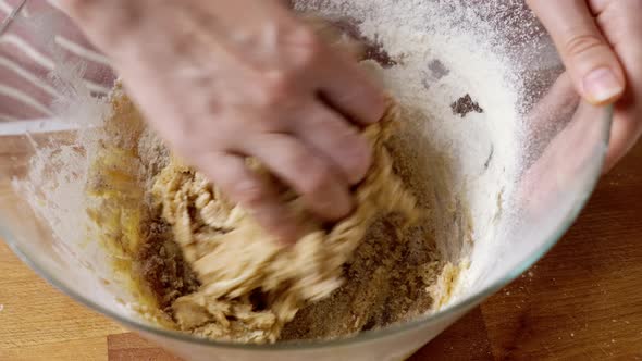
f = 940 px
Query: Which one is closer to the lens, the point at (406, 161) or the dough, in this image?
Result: The dough
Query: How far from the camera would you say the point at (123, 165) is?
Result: 0.514 m
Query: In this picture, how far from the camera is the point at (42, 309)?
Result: 0.511 m
